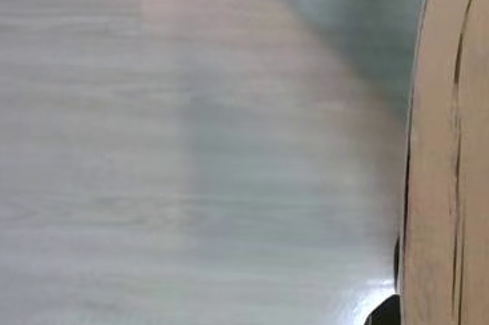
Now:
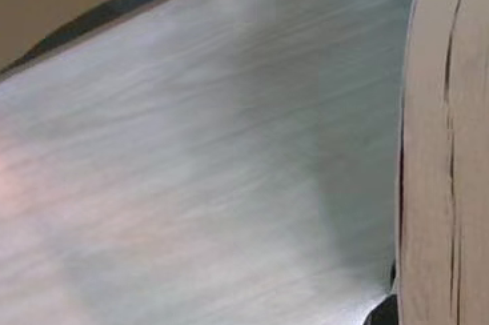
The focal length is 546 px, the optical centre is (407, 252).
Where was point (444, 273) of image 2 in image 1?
moved
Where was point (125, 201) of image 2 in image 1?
[272, 68]
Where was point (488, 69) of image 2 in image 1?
moved
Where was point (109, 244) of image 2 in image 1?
[239, 101]
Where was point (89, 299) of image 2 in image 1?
[196, 144]
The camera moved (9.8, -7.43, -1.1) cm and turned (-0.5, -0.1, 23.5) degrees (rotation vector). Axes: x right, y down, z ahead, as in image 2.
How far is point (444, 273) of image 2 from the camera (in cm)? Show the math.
Match in image 1: it moved, so can't triangulate
Depth ≈ 7.0 cm
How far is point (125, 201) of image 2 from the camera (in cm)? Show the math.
Match in image 1: (272, 68)
Lens distortion: small
Without the rotation = (272, 68) rotated by (0.5, 0.1, -23.5) degrees = (209, 132)
Parallax in x = 209 − 125 = 84 px
Pixels from centre = 209 − 407 = -198 px
Depth = (focal length × move right − pixels from centre × move ahead) / parallax = (546 × 9.8 − (-198) × (-1.1)) / 84 = (5350.8 − 217.8) / 84 = 5133 / 84 = 61.1 cm
